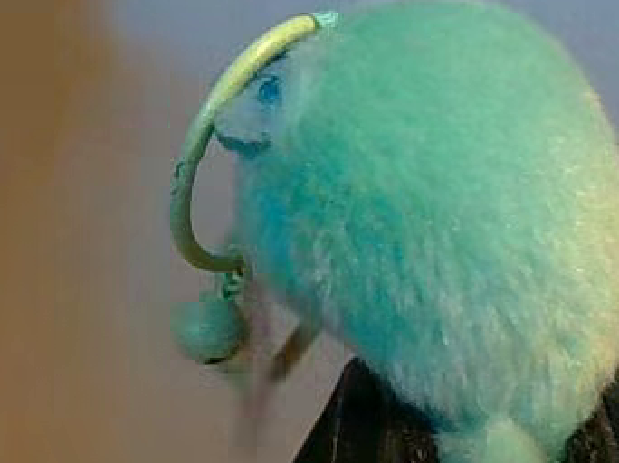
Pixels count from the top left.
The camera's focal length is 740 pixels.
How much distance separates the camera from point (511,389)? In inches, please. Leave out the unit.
2.8
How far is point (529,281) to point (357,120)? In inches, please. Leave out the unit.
1.0
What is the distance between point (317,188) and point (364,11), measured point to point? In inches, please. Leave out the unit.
1.0
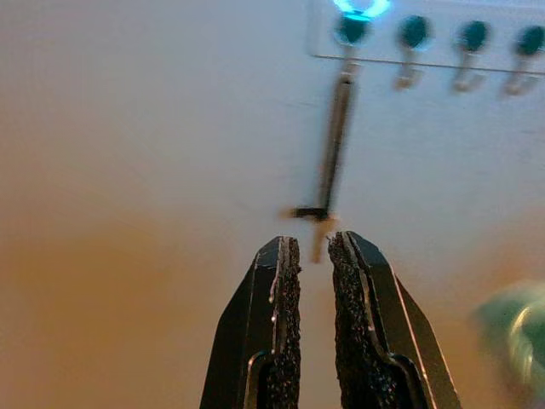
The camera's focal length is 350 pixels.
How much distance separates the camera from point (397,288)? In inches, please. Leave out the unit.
3.1
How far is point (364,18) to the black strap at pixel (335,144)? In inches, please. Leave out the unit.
3.1
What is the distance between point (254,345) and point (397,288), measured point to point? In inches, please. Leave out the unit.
1.4
